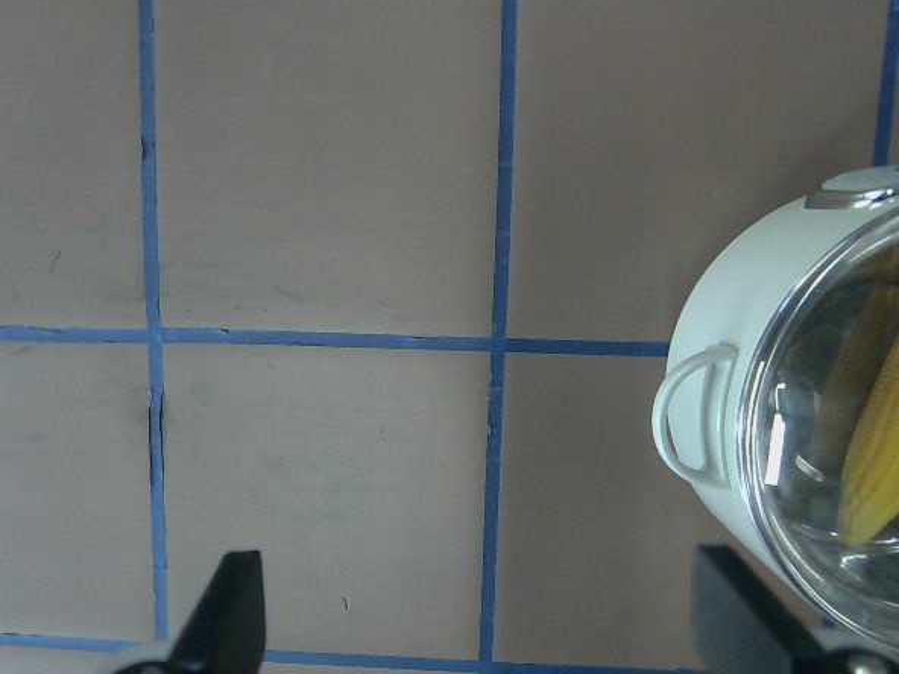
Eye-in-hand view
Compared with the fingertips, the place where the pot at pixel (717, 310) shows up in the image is higher.
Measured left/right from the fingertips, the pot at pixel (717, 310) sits 15.3 cm to the right.
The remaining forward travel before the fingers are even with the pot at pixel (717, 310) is 23.2 cm.
